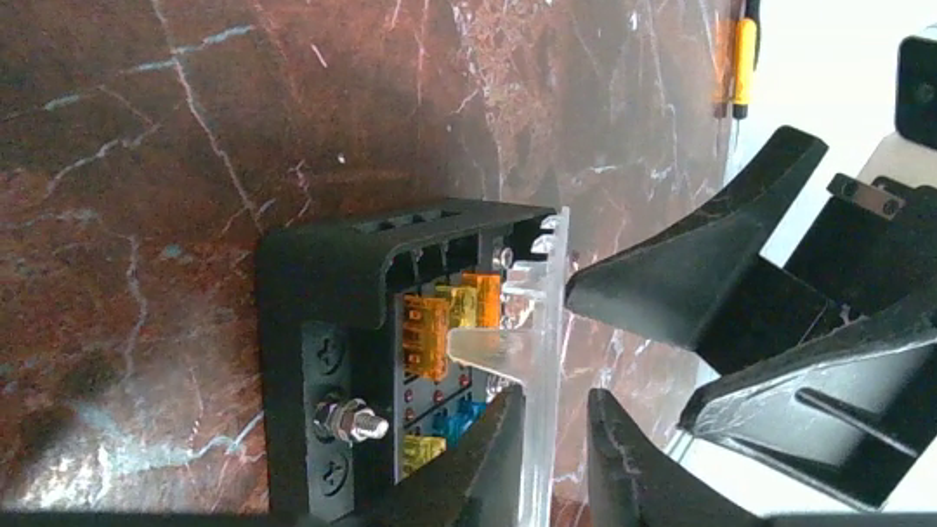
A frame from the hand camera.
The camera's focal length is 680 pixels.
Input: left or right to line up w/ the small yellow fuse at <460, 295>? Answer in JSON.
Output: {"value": "left"}
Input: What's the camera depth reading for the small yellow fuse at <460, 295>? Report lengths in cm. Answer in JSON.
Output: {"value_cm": 16}
